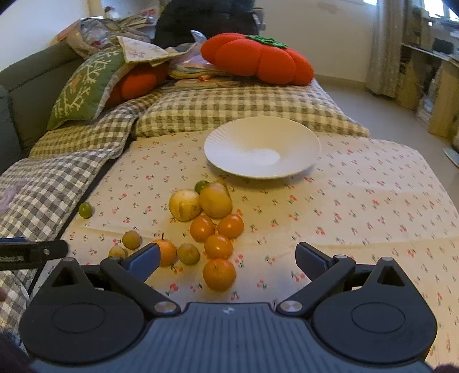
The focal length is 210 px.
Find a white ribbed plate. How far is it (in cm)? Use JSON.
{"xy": [261, 148], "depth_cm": 42.5}
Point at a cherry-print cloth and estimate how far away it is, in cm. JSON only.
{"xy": [359, 201], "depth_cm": 31.1}
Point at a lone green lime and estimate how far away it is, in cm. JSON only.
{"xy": [85, 210], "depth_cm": 33.5}
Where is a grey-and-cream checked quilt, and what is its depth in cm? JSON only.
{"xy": [57, 178], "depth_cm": 35.1}
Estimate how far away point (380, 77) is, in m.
1.537
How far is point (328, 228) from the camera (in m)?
0.281
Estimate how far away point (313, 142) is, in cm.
36.7
